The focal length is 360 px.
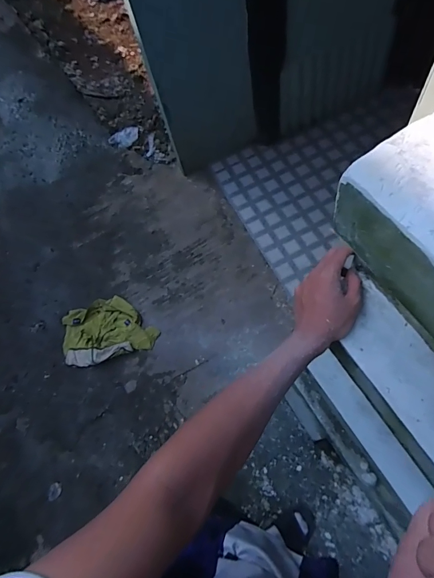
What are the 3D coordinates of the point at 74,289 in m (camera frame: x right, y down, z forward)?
(-0.735, 0.004, 1.853)

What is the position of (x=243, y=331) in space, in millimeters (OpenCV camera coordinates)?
(124, 198, 1672)

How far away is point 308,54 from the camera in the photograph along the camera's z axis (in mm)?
1705

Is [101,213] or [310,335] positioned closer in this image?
[310,335]

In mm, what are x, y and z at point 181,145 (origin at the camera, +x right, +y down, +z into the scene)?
(-197, -802, 2015)

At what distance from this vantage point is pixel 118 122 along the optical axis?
252.6 centimetres

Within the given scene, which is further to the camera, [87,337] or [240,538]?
[87,337]

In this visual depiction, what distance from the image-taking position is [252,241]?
185.9 centimetres

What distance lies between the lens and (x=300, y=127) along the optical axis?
79.88 inches

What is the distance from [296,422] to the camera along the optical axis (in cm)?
141.4

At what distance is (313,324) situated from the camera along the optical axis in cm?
46.5

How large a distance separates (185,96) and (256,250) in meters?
0.844

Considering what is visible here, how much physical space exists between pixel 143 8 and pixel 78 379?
60.51 inches

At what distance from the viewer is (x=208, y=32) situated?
155.5cm

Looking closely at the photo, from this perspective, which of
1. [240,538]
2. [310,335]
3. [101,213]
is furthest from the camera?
[101,213]

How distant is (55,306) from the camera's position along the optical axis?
182.4 cm

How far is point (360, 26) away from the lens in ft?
5.270

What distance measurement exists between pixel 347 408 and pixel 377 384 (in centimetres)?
30.2

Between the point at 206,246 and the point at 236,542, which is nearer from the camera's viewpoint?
the point at 236,542

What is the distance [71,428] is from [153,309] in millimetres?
634

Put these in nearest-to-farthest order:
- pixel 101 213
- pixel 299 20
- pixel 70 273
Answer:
pixel 299 20 → pixel 70 273 → pixel 101 213

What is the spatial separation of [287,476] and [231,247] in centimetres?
108.1

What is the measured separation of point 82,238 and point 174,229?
20.75 inches
